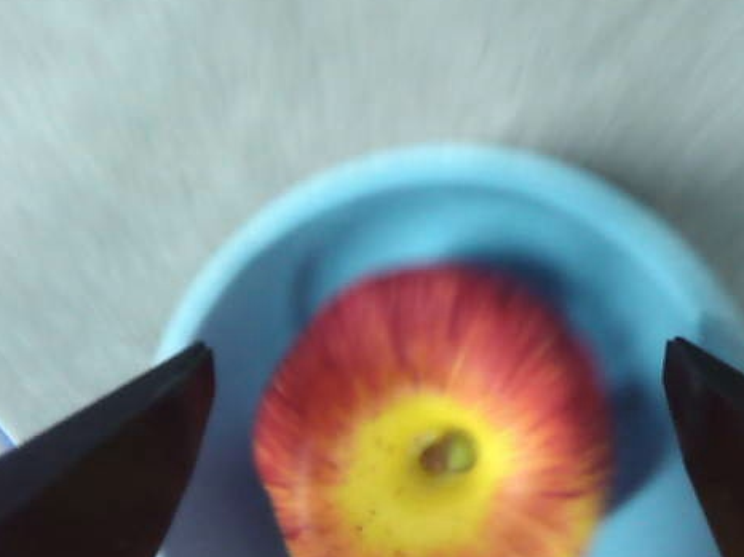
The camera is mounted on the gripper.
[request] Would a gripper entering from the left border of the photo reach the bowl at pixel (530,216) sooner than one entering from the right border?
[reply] No.
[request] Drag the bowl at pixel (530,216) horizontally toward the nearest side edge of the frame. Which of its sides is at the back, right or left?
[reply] Left.
